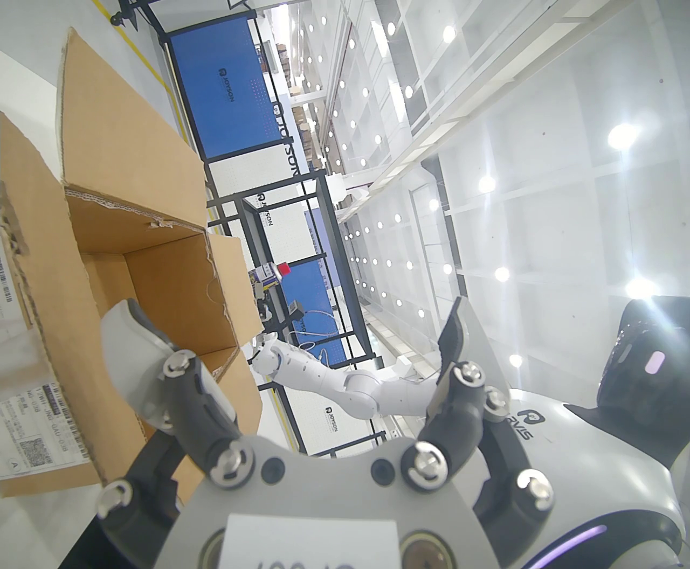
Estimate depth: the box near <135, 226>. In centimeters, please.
It's roughly 31.4cm from the lens.

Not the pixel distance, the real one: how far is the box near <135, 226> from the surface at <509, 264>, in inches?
approx 192.5in

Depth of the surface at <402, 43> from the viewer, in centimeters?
Approximately 390.9cm.

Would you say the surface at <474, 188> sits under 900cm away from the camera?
Yes

